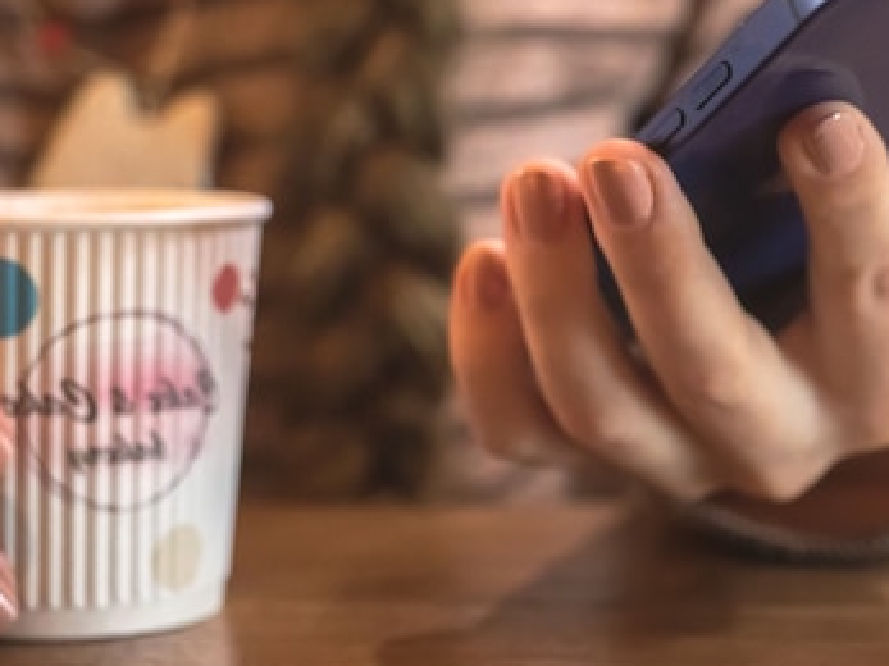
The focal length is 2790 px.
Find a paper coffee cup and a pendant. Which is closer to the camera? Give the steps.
Paper coffee cup: pixel (93, 385), depth ≈ 54.4 cm
Pendant: pixel (129, 139), depth ≈ 75.1 cm
Compare the depths: 54.4 < 75.1
Answer: paper coffee cup
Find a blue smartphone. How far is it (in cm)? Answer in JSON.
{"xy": [885, 62], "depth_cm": 52.3}
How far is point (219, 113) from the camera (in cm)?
77.7
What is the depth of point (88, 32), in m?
0.803
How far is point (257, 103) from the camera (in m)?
0.781
